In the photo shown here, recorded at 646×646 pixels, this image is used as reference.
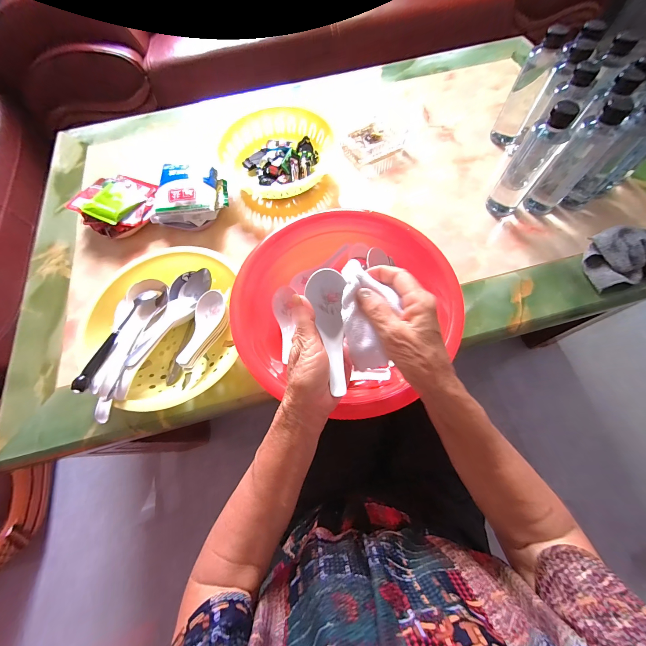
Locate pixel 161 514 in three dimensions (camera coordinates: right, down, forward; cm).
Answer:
(-46.8, 55.6, 80.5)

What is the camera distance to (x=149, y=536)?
0.786m

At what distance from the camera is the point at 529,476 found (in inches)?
10.18

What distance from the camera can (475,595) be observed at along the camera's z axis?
0.740ft

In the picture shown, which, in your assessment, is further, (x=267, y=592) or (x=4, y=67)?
(x=4, y=67)

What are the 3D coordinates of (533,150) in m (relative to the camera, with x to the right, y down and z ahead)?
(0.323, -0.264, 0.427)

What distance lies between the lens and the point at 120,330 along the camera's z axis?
0.407 metres

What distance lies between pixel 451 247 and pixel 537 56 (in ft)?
1.132

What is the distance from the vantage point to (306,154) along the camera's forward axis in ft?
1.900

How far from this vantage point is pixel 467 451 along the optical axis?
0.845 feet

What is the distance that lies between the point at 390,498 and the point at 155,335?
1.450 feet

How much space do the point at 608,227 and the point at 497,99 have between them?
15.65 inches

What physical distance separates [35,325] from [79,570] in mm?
724

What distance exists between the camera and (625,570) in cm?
88.6

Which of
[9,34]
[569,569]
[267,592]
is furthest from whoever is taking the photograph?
[9,34]

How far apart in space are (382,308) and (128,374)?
0.341 meters

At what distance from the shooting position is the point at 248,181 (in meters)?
0.587

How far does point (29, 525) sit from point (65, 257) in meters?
0.738

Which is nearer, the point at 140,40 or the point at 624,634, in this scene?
the point at 624,634

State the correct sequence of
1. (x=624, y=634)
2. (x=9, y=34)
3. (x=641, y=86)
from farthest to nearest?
(x=9, y=34) > (x=641, y=86) > (x=624, y=634)

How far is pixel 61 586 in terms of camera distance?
2.395 feet

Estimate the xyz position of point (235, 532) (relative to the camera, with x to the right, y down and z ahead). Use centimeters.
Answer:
(-8.0, 19.2, 25.4)

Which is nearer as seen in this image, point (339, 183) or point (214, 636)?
point (214, 636)
